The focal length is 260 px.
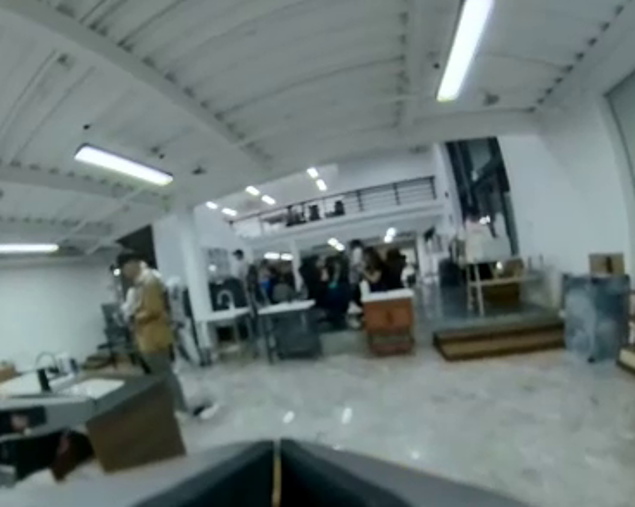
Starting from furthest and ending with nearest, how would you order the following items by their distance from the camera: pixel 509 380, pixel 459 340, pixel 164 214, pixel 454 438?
pixel 164 214 > pixel 459 340 > pixel 509 380 > pixel 454 438

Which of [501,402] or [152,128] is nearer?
[501,402]

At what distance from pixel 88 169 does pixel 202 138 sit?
57.47 inches

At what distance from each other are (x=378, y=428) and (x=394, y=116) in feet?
11.084

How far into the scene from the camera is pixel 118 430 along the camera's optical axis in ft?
2.194

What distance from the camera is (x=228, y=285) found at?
13.108 feet

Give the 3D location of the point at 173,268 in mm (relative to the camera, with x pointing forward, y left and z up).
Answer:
(4243, 2580, -180)

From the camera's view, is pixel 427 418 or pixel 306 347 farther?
pixel 306 347

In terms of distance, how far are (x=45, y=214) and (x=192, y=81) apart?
345.3cm

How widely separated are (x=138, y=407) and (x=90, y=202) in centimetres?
396.5

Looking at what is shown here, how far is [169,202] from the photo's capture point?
157.33 inches

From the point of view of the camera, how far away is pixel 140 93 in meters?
1.811

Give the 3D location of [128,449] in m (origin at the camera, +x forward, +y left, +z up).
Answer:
(0.676, 0.760, -0.768)

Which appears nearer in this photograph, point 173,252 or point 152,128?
point 152,128

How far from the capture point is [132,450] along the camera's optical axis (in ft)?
2.256

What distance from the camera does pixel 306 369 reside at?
2.973 meters

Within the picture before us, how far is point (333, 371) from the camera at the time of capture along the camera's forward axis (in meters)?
2.808

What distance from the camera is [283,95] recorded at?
246.6 cm

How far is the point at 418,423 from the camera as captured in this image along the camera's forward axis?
1.550 m

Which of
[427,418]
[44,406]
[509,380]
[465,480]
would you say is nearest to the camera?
[44,406]

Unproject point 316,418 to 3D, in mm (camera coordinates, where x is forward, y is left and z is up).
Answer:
(1786, -28, -1294)

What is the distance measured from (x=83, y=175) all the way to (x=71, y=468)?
324.4 centimetres

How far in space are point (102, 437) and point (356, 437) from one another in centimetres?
152.4
